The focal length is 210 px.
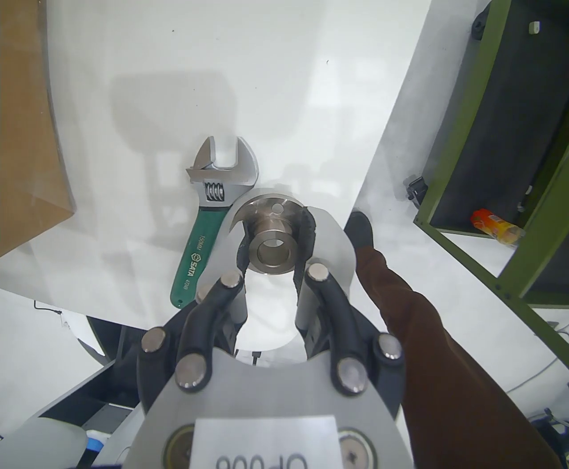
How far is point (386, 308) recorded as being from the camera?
1.798 feet

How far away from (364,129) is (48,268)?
28.9 cm

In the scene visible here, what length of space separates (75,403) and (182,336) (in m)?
0.704

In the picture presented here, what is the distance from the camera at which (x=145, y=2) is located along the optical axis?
97mm

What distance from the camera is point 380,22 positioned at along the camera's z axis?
0.316 feet

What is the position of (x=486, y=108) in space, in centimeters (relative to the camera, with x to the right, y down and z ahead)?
(55.6, -31.9, 51.1)

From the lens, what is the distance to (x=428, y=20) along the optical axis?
533 mm

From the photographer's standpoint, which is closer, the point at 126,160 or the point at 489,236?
the point at 126,160

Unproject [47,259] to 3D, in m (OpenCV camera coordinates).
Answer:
(-0.210, 0.028, 0.183)

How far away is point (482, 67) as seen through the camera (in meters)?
0.471

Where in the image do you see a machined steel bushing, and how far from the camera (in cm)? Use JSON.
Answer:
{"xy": [271, 250], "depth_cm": 12.5}

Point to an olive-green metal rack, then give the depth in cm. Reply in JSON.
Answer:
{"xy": [462, 107], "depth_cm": 52.7}

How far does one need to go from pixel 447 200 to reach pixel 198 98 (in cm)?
77.5

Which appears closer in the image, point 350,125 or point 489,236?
point 350,125

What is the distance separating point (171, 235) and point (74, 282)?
12.4 centimetres

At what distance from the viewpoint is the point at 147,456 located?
43mm

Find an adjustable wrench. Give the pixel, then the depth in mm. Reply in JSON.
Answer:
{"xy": [210, 208], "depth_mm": 142}

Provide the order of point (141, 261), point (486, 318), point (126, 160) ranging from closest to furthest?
point (126, 160), point (141, 261), point (486, 318)

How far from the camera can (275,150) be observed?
0.424 ft

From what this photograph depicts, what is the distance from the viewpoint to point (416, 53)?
0.576m
